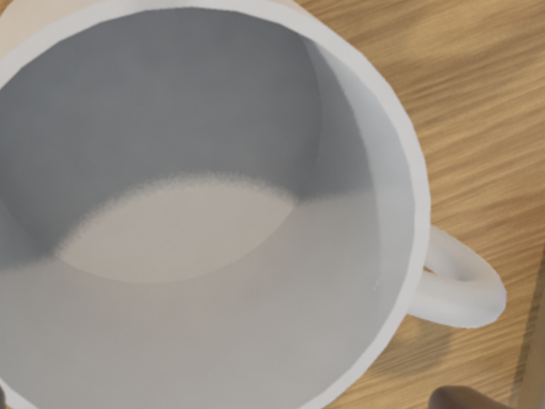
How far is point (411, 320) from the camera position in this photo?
0.889ft

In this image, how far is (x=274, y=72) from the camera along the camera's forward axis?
0.757 ft

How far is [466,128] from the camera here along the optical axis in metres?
0.25

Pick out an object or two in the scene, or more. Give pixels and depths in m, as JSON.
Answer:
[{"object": "mug", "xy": [181, 208], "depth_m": 0.239}]

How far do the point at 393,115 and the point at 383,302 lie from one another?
4.0 cm

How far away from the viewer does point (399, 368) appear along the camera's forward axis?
0.907 feet

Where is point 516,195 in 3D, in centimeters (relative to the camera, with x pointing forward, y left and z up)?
(26.2, -6.9, 0.3)

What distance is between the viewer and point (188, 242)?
24.3 cm

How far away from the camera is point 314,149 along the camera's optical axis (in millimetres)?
241

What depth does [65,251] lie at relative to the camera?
237 millimetres

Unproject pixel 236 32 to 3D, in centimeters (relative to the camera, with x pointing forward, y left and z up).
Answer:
(22.5, 0.9, 4.2)

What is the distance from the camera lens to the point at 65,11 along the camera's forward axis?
0.494 ft

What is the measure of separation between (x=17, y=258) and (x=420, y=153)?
0.10m
